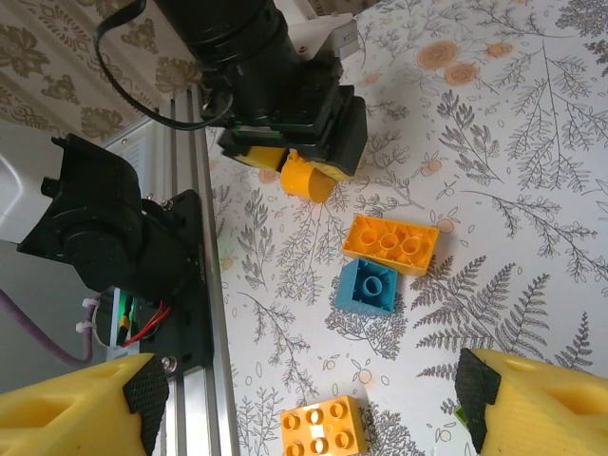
Side of the orange lego @ <326, 427> the gripper is on (as seen in the image): left
In the image, the sideways direction away from the small blue lego @ <368, 284> for the gripper is left.
In image terms, the vertical direction the orange lego @ <326, 427> must move to reach the small blue lego @ <368, 284> is up.
